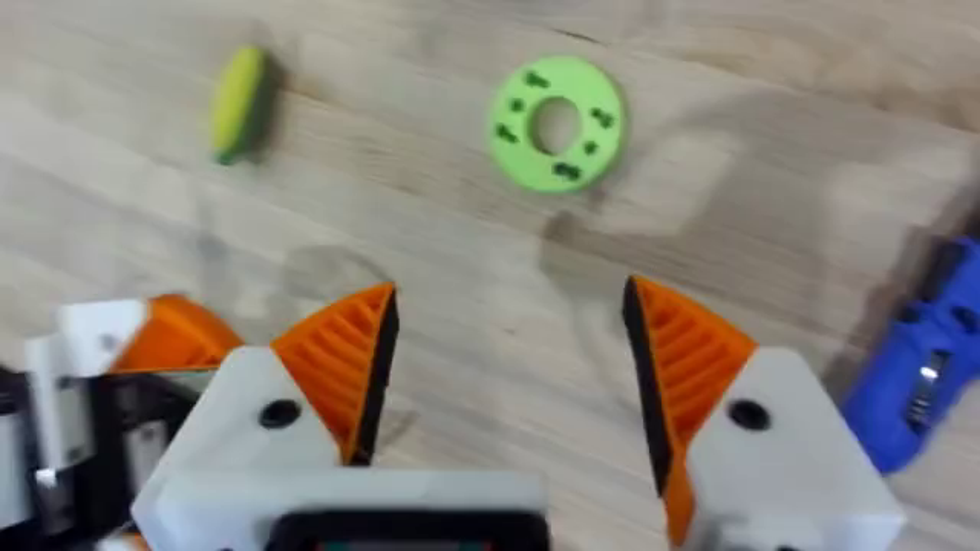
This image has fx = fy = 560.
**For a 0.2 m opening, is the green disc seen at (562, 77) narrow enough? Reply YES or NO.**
YES

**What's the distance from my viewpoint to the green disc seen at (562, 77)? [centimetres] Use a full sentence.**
The range from the camera to the green disc seen at (562, 77) is 35.7 cm.

